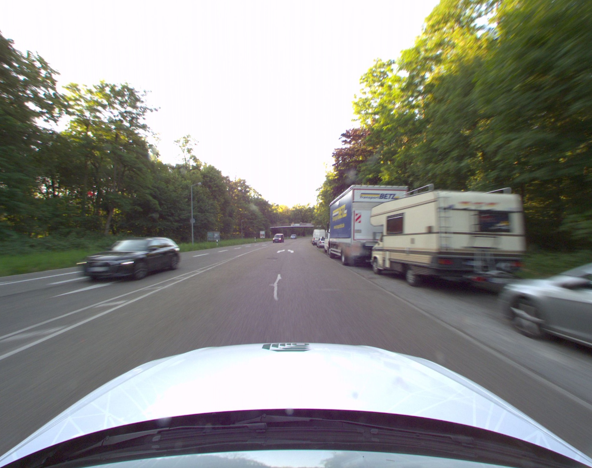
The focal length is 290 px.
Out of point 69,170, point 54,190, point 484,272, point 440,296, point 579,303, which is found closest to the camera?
point 579,303

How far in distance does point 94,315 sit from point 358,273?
8939 millimetres

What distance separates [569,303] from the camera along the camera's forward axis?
408 centimetres

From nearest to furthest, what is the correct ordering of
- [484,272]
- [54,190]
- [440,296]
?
[484,272] < [440,296] < [54,190]

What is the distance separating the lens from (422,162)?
17.0m

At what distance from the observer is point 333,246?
20237 mm

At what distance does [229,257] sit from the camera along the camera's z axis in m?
19.4

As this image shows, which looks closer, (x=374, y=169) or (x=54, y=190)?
(x=374, y=169)

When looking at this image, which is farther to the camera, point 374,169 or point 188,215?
point 188,215

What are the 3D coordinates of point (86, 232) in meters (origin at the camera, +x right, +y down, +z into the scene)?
(-22.56, -0.13, 29.82)

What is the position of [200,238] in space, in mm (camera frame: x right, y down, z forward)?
(-16406, 682, 48331)

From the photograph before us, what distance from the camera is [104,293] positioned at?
7345mm

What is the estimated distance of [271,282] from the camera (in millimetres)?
9232

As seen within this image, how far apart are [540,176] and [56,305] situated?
1366 cm

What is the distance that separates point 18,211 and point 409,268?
24.4 meters

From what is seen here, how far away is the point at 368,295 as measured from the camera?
7319mm

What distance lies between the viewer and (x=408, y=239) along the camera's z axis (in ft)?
28.9

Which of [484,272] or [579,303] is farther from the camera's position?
[484,272]

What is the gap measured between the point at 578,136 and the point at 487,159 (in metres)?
3.90

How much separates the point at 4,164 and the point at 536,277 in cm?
2697

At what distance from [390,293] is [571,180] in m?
8.52

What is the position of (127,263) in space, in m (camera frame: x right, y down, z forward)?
(-5.77, 1.00, 9.57)

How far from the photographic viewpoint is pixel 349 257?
1518 centimetres
